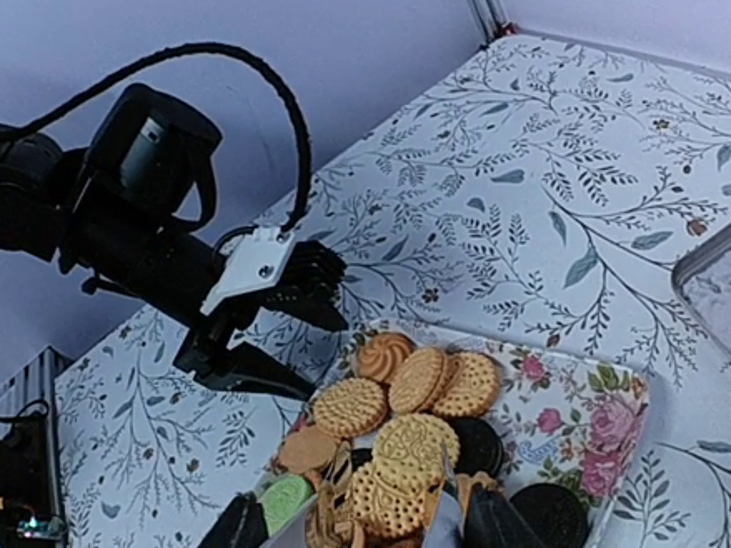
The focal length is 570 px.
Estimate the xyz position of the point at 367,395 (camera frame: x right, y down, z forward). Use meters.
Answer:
(0.001, 0.079, 0.365)

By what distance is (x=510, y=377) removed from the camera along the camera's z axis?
1.118 feet

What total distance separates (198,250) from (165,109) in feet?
0.312

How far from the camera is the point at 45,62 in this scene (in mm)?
501

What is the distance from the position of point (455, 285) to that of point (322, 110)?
351 millimetres

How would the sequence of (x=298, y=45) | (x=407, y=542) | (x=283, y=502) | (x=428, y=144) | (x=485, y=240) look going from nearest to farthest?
(x=407, y=542)
(x=283, y=502)
(x=485, y=240)
(x=428, y=144)
(x=298, y=45)

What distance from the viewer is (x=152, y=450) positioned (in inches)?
17.34

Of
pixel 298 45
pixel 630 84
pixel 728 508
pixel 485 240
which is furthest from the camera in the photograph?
pixel 298 45

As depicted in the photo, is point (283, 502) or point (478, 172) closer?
point (283, 502)

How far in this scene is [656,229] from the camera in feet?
1.194

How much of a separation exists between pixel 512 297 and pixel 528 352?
6.3 centimetres

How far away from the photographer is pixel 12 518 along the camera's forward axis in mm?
407

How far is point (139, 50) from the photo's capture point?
0.544 metres

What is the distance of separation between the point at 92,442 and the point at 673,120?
1.962 ft

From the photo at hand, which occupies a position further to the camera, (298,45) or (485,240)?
(298,45)

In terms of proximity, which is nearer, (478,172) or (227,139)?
(478,172)

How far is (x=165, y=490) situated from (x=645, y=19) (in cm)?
62.6

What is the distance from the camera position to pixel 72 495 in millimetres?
442

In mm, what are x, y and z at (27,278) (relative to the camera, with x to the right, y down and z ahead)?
(-406, 13, 601)

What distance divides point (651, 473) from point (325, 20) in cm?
57.7

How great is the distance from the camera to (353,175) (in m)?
0.591

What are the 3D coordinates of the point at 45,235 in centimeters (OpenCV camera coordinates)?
(-19.6, -2.0, 31.0)

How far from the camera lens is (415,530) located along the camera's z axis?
28.2cm
